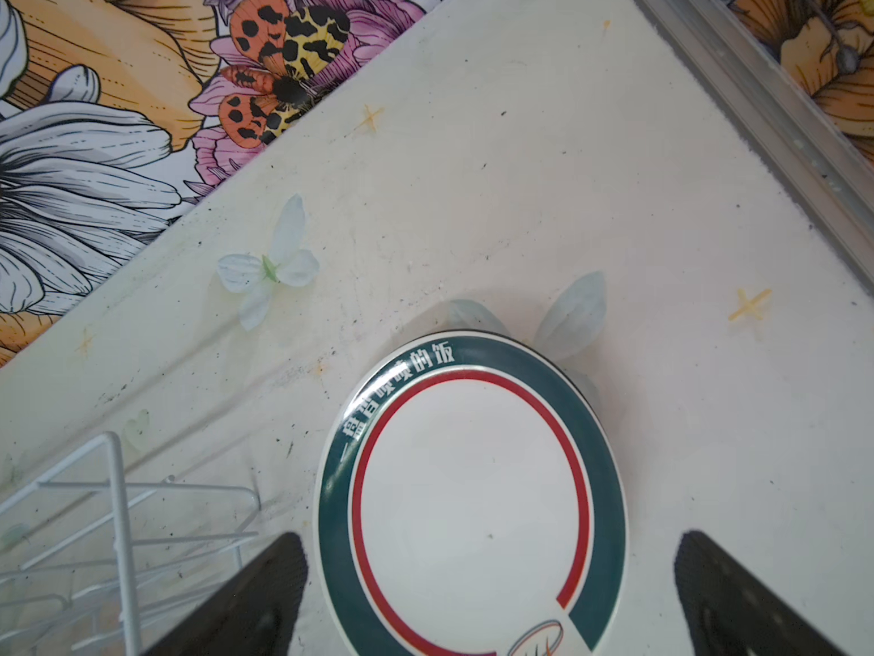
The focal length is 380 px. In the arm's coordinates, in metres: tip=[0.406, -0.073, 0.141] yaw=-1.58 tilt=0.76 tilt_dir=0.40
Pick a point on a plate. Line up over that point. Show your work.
Plate: pixel (469, 520)
Where the gripper would land: (561, 487)
Error right in the image ~ -0.053 m
Error up in the image ~ -0.018 m
Image right, in the arm's axes = (cos(yaw), sin(yaw)) = (cos(-1.58), sin(-1.58)) = (-0.009, -1.000)
Image up, in the arm's axes = (-sin(yaw), cos(yaw)) = (1.000, -0.009)
Move = error right * image right + error up * image up = -0.053 * (-0.009, -1.000) + (-0.018) * (1.000, -0.009) = (-0.018, 0.053) m
Goal = tip + move = (0.406, -0.073) + (-0.018, 0.053) = (0.388, -0.020) m
Distance to move = sqrt((-0.018)**2 + 0.053**2) = 0.056 m
Lined up already (within 0.02 m)? 0.056 >= 0.02, so no
